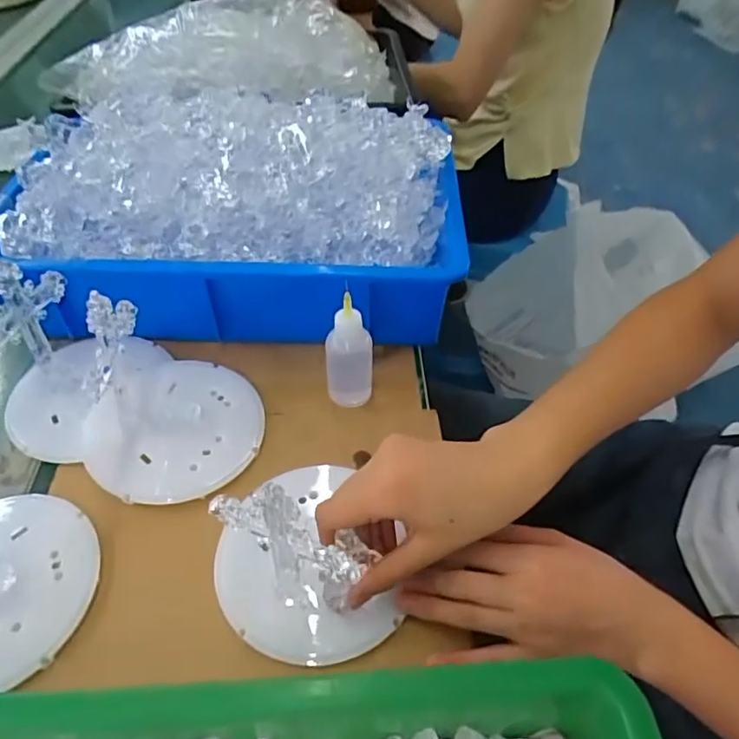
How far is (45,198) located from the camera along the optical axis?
47.6cm

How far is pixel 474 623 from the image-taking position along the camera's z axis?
322 mm

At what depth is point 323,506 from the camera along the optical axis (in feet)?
1.044

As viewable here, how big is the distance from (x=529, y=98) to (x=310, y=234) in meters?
0.647

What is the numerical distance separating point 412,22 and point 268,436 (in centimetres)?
163.1

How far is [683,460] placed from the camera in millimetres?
508

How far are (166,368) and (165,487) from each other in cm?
11.2

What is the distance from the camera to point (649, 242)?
1.426 metres

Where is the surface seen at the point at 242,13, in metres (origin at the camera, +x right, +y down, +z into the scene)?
(-0.145, -0.407, 0.655)

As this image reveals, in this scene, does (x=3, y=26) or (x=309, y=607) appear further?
(x=3, y=26)

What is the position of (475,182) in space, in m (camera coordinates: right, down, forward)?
(0.189, -0.332, 1.017)

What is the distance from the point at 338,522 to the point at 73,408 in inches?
10.29

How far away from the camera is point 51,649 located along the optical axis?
335 millimetres

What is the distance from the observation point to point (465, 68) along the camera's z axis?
855mm

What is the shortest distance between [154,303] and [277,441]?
0.509 feet

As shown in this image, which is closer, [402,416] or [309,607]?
[309,607]

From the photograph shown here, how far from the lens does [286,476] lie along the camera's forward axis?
409mm

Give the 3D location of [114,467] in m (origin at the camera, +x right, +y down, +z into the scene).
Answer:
(-0.181, 0.070, 0.408)

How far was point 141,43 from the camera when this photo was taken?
2.097 feet

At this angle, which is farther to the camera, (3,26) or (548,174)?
(3,26)

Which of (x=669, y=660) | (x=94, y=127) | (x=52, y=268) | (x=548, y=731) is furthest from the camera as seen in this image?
(x=94, y=127)

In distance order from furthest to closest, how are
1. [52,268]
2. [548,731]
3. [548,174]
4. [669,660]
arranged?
[548,174] > [52,268] > [669,660] > [548,731]

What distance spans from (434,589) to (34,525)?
0.269 m
